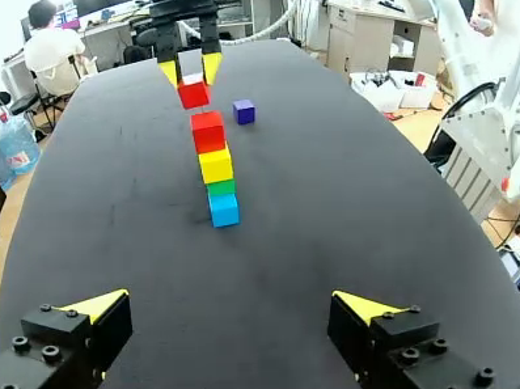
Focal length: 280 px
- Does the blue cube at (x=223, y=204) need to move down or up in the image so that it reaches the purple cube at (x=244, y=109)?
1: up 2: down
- 1
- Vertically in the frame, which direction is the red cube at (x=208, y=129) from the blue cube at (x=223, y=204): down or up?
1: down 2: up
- 2
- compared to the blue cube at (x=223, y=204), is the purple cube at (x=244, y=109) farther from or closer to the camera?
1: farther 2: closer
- 1
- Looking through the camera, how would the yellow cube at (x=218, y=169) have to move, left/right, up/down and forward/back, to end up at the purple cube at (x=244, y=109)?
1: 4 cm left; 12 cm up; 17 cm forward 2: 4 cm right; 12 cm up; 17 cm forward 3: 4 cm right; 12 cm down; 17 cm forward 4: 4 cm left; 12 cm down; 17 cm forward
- 2
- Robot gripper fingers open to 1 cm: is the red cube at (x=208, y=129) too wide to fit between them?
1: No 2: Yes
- 2
